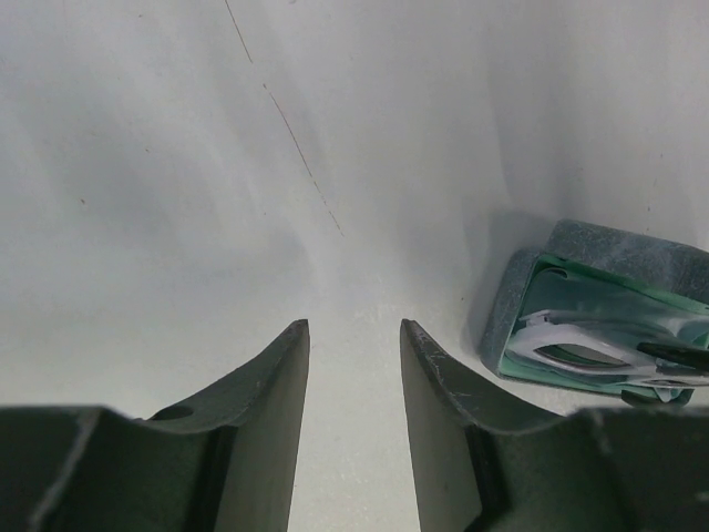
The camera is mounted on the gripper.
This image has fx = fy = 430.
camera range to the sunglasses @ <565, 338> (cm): 20.2
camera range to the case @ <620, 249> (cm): 16.1
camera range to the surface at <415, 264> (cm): 19.6
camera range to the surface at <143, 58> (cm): 14.3
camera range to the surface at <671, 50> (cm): 22.0
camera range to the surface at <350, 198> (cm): 17.9
